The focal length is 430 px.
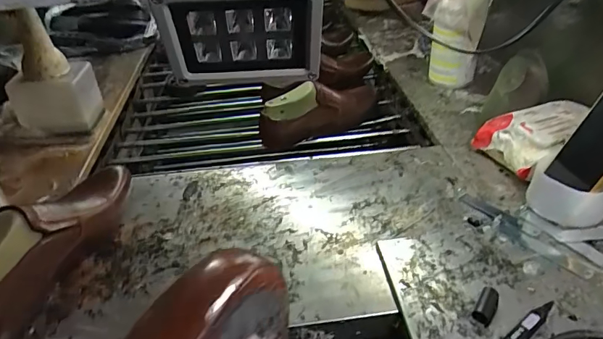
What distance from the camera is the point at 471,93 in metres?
0.833

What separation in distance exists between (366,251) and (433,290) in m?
0.089

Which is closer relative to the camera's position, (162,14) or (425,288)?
(162,14)

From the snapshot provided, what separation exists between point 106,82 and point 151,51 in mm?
166

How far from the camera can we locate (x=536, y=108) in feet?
2.218

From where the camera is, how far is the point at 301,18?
1.008 feet

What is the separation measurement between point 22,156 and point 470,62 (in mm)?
865

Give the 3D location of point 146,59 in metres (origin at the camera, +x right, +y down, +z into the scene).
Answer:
(-0.438, -0.313, 1.212)

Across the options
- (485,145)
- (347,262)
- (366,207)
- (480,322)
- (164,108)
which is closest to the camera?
(480,322)

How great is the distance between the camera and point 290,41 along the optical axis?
1.066ft

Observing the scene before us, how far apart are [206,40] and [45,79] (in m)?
0.545

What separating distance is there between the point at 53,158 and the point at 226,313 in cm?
75.4

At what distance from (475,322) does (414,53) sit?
29.35 inches

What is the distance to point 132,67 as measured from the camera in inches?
45.13

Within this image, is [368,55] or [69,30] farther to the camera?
[69,30]

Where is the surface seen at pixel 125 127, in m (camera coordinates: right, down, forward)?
(-0.402, -0.097, 0.979)

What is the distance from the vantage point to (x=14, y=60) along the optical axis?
5.996 ft

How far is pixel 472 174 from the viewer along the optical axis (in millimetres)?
630

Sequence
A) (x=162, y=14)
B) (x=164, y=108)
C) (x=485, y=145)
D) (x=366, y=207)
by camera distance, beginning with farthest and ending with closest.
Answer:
(x=164, y=108)
(x=485, y=145)
(x=366, y=207)
(x=162, y=14)

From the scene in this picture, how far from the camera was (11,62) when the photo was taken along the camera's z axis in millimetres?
1838

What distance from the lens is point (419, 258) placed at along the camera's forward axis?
19.38 inches

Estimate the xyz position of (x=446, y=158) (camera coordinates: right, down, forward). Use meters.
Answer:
(0.226, -0.018, 0.668)

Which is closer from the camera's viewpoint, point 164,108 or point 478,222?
point 478,222
